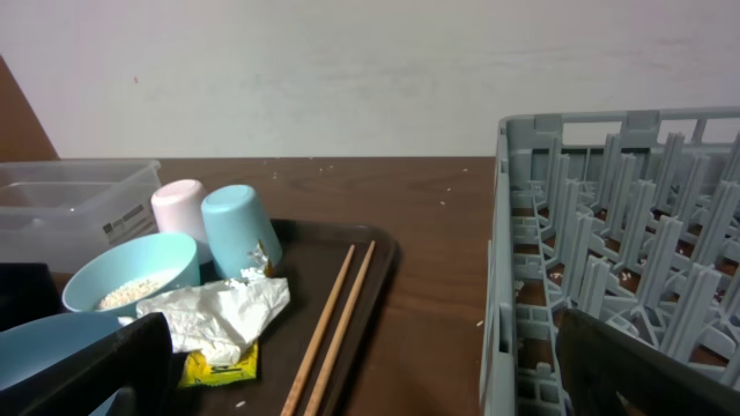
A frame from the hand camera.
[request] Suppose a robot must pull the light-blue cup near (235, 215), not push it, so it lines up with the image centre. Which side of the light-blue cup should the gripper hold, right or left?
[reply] right
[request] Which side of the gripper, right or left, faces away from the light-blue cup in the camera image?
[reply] right
